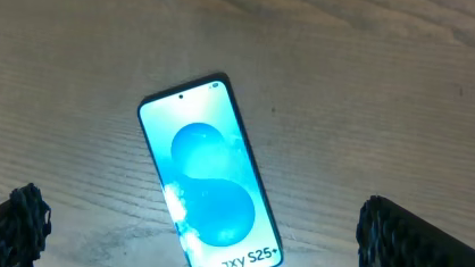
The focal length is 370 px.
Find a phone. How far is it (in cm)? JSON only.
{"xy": [194, 133], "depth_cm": 29.0}
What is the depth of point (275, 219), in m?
0.299
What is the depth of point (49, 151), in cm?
30.4
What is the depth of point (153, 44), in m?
0.297
